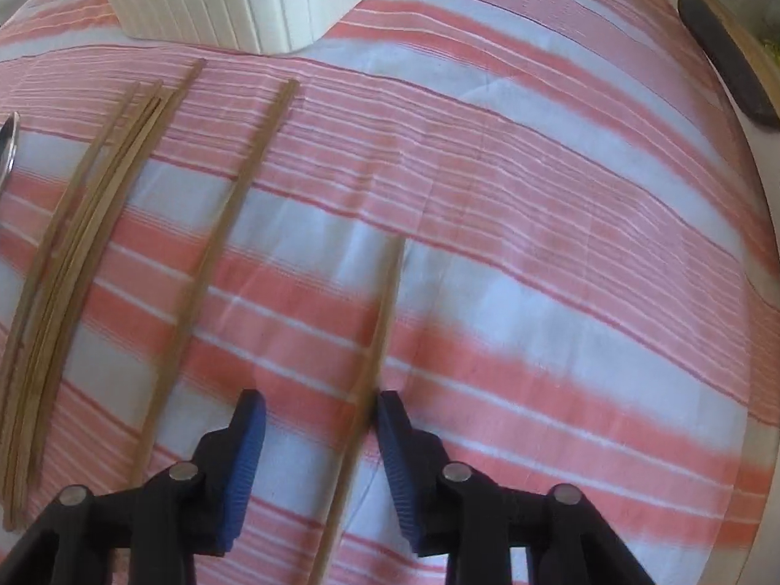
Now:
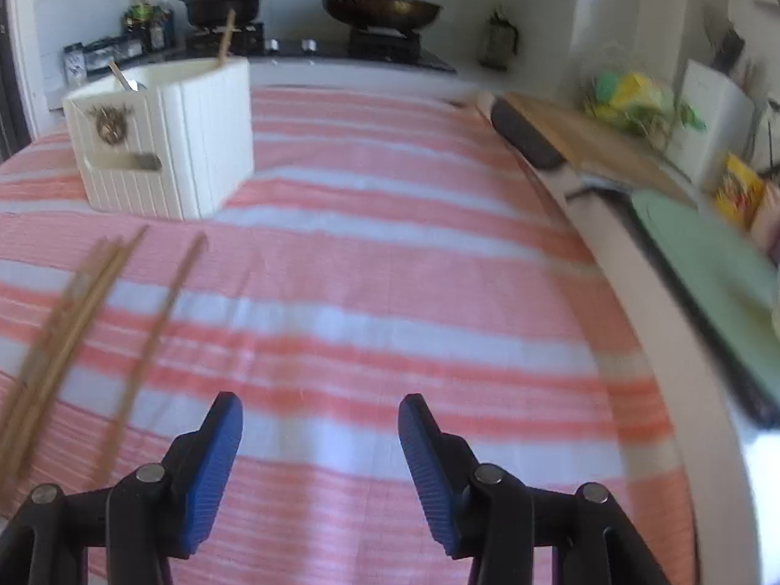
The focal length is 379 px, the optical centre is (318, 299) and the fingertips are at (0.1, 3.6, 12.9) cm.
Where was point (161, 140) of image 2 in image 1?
out of view
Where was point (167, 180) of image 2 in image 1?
out of view
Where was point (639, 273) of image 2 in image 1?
out of view
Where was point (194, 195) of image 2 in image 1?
[280, 17]
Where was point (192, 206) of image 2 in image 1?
[277, 33]
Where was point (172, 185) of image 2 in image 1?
[241, 1]
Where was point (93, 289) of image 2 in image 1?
[112, 178]
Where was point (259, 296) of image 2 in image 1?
[386, 219]
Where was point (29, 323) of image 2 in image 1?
[25, 236]
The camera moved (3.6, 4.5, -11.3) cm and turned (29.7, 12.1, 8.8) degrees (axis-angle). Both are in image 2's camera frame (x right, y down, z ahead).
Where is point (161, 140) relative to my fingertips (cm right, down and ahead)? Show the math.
Match in image 1: out of view, so can't triangulate
Depth ~ 26.1 cm
Right of the camera ~ -12.3 cm
Down from the camera ~ -12.5 cm
Offset = (right, down, depth) - fingertips = (-12.3, -12.5, 26.1) - (0.1, 3.6, 12.9) = (-12.4, -16.1, 13.2) cm
Between the fingers? no
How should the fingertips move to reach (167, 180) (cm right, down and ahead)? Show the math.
Match in image 1: out of view, so can't triangulate
Depth ~ 28.7 cm
Right of the camera ~ -12.5 cm
Down from the camera ~ -9.9 cm
Offset = (right, down, depth) - fingertips = (-12.5, -9.9, 28.7) - (0.1, 3.6, 12.9) = (-12.6, -13.5, 15.8) cm
Between the fingers? no
